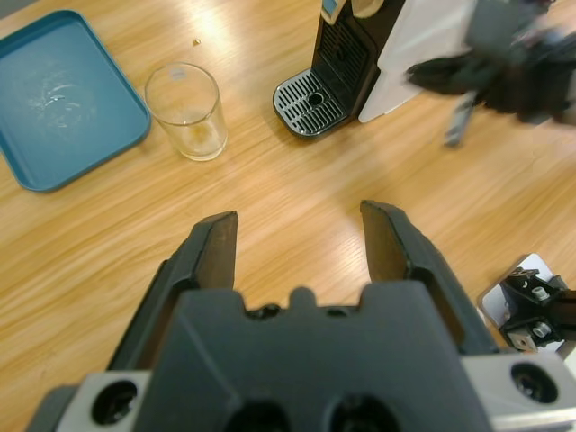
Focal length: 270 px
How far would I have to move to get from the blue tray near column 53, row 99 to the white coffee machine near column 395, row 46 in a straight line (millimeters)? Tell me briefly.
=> Looks like 410 mm.
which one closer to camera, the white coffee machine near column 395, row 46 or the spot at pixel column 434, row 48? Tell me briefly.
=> The white coffee machine near column 395, row 46 is in front.
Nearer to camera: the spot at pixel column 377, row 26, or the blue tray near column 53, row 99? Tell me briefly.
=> The spot at pixel column 377, row 26 is closer to the camera.
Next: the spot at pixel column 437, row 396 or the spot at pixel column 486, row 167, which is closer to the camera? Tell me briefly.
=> It's the spot at pixel column 437, row 396.
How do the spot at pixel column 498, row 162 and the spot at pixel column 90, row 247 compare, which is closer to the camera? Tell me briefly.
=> The spot at pixel column 90, row 247, it seems.
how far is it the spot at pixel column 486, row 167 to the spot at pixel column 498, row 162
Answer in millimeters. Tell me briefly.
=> Around 22 mm.
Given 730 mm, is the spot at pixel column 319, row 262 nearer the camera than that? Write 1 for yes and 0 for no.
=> 1
